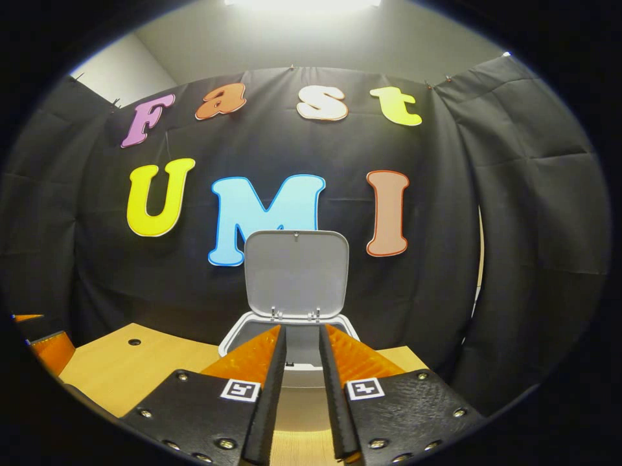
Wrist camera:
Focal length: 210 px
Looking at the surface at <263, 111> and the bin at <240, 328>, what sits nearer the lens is the bin at <240, 328>.
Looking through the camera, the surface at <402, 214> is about 60.4 centimetres away.
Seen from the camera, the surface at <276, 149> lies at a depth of 58.7 centimetres.
